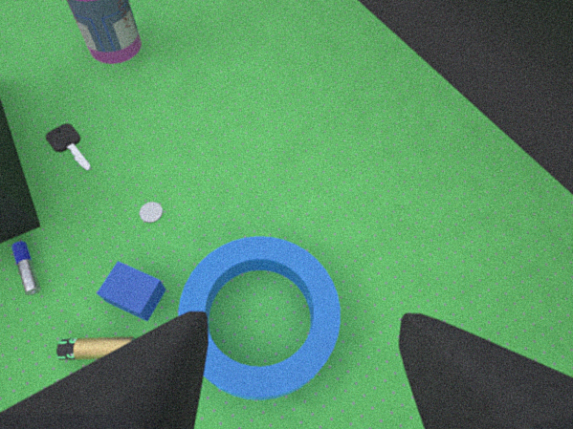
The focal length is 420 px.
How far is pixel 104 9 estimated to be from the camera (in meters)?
0.378

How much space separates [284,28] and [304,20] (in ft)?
0.086

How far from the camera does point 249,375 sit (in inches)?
10.67

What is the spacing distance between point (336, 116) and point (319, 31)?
122 mm

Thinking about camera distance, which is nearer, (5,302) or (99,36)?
(5,302)

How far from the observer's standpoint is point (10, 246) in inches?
12.99

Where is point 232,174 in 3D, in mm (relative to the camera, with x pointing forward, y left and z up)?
(372, 48, 36)

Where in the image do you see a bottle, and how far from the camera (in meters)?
[104, 21], 0.388 meters

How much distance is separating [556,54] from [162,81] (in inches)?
15.33

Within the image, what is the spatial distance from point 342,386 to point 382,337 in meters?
0.046

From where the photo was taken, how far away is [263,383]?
0.269m

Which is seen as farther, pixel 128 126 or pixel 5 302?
pixel 128 126

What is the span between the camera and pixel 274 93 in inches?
16.54

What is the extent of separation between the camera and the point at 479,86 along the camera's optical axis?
51.4 cm

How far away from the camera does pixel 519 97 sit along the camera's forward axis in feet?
1.562

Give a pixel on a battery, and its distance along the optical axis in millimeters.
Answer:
(26, 268), 311 millimeters

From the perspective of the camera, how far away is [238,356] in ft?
0.982

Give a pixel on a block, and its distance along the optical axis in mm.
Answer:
(132, 290), 296 mm

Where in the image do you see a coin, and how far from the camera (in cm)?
[151, 212], 34.8 cm

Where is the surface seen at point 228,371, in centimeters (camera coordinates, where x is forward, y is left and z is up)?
(27.2, 3.8, -10.2)

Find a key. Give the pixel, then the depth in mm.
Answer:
[67, 142], 376 mm

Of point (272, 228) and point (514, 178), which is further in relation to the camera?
point (514, 178)
